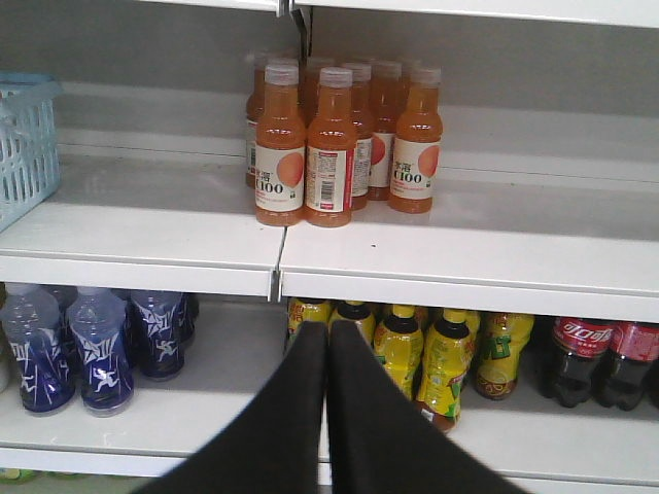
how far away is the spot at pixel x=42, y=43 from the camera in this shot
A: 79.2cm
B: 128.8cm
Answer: A
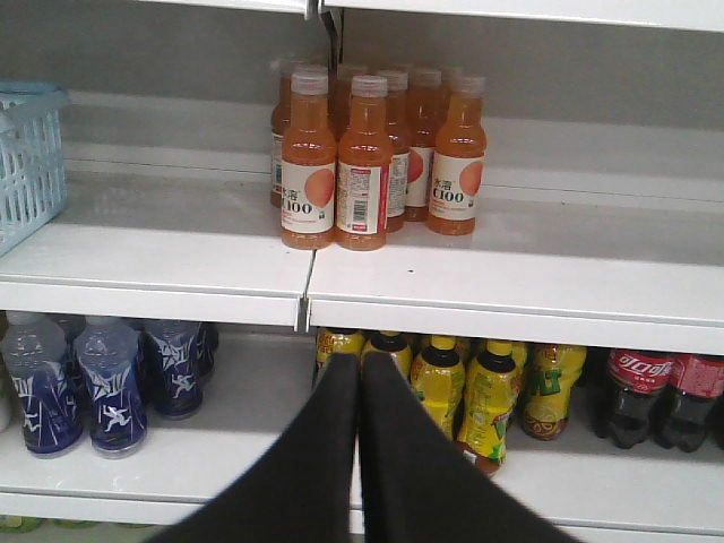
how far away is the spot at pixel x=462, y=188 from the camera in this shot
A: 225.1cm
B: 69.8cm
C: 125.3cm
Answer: B
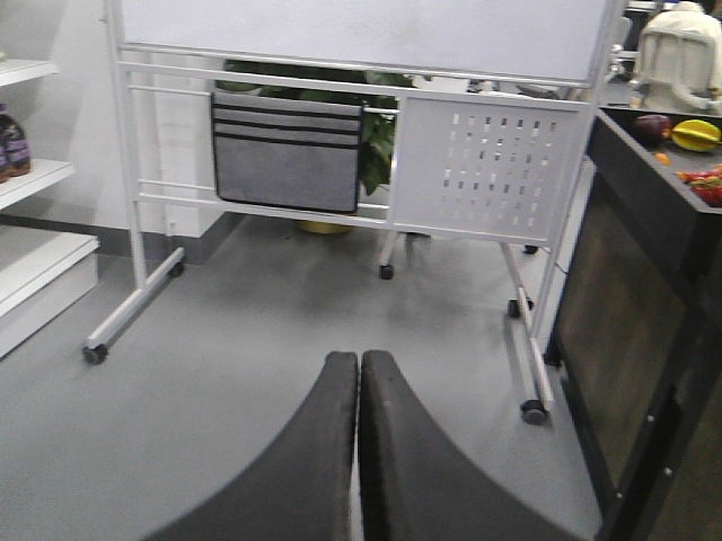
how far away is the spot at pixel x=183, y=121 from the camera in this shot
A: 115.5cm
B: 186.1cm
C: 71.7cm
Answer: B
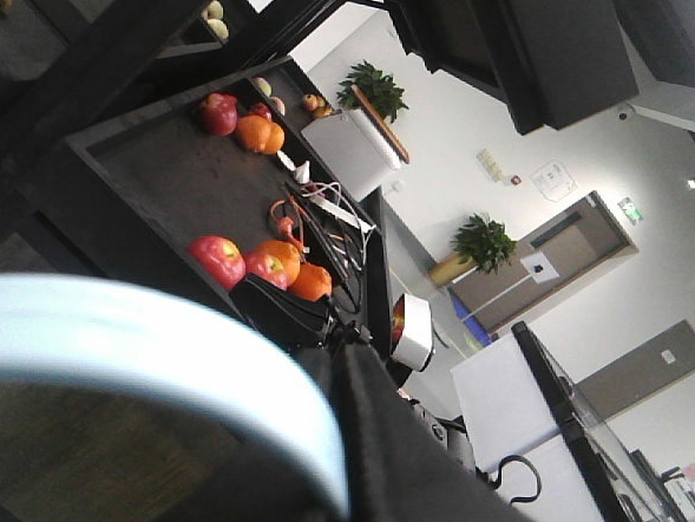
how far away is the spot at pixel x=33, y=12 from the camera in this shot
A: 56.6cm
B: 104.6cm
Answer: B
